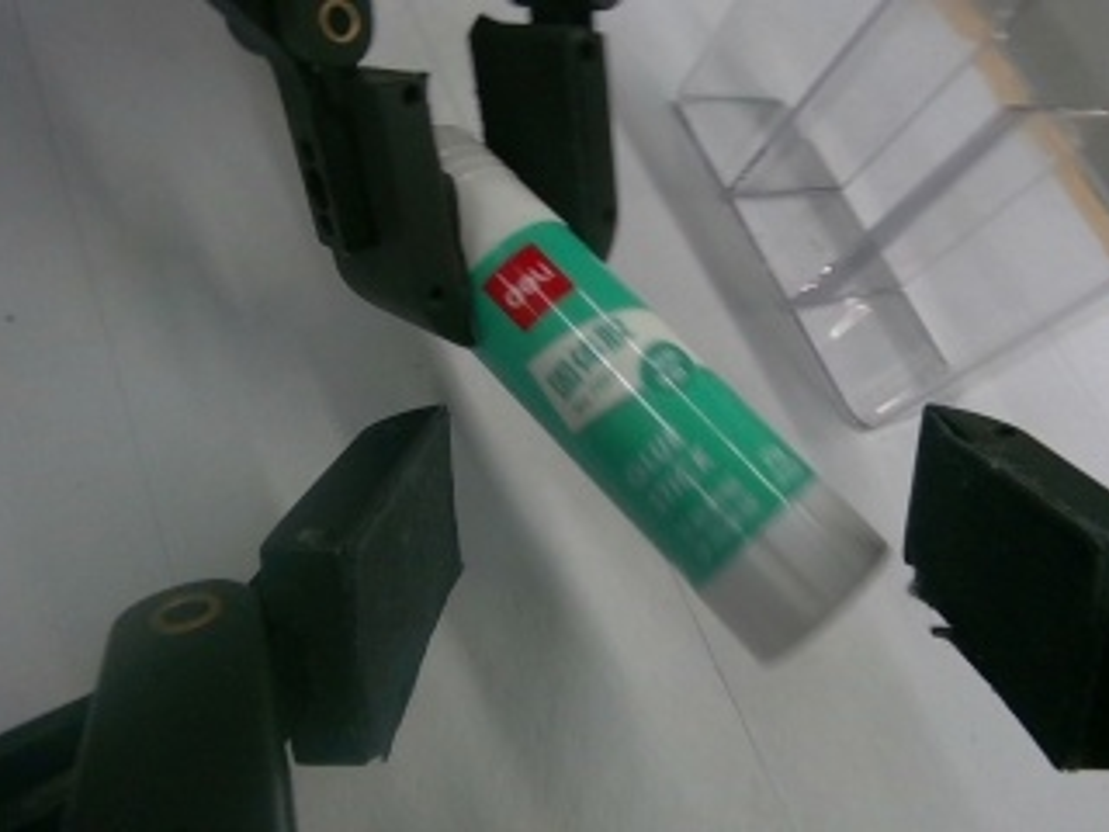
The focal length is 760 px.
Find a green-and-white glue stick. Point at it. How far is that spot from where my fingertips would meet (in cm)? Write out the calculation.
Where the fingertips would meet: at (675, 459), depth ~ 11.2 cm
Green-and-white glue stick: at (771, 546), depth ~ 9.9 cm
Forward = object depth - fingertip depth = 9.9 - 11.2 = -1.3 cm
Right of the fingertips ~ 1.2 cm
Down from the fingertips ~ 1.1 cm
Total distance = sqrt(forward**2 + right**2 + down**2) = sqrt((-1.3)**2 + 1.2**2 + 1.1**2) = 2.1 cm
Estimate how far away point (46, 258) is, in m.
0.138
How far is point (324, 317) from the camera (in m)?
0.158
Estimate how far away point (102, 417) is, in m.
0.130
